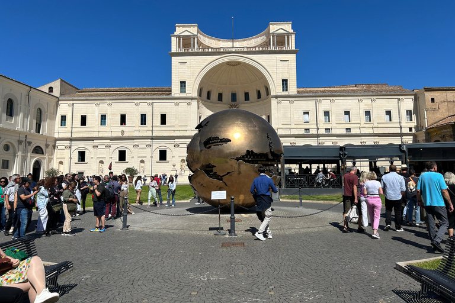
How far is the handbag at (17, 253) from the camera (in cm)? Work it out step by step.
Edge pixels: (5, 248), (27, 257)
Physical span: about 32.7 cm
Apparent span = sqrt((27 - 5)^2 + (257 - 248)^2) = 24 px
Focal length: about 270 px
Depth = focal length * physical span / apparent span = 270 * 32.7 / 24 = 367.9 cm
